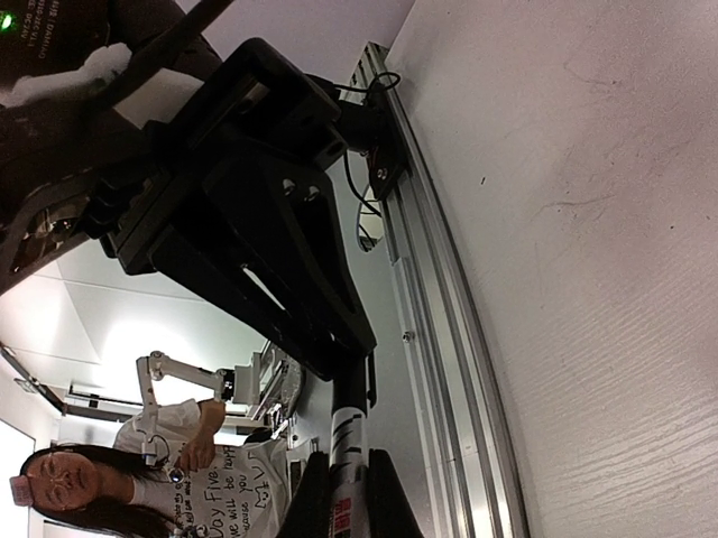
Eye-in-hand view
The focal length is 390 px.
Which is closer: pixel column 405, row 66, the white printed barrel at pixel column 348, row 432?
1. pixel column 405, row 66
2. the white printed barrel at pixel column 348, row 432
2. the white printed barrel at pixel column 348, row 432

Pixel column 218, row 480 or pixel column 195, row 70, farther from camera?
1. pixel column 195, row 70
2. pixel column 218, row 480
2. pixel column 218, row 480

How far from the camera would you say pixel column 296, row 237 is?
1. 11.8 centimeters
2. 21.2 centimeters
1. 11.8 centimeters

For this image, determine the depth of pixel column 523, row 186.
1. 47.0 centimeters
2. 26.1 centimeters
2. 26.1 centimeters

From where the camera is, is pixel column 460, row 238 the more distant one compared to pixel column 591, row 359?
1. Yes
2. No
1. Yes

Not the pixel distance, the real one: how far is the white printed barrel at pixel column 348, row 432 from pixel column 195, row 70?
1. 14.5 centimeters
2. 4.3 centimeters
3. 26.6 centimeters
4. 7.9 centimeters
1. 14.5 centimeters

